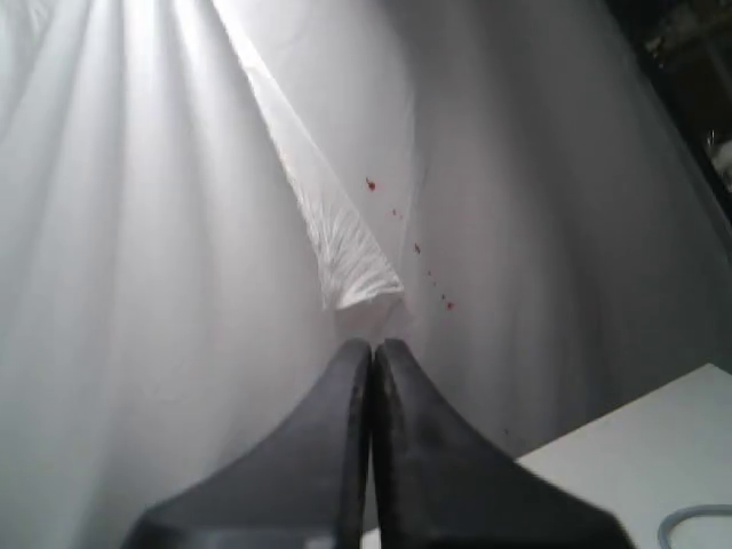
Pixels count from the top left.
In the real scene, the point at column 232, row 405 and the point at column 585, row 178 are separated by 28.4 inches, point to point.
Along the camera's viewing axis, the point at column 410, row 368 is 4.0 inches out.
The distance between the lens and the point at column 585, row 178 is 38.6 inches.
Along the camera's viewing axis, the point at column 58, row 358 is 36.8 inches out.
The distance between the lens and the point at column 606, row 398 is 39.7 inches.
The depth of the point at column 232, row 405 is 38.1 inches.
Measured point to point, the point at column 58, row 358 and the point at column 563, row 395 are 33.8 inches apart.
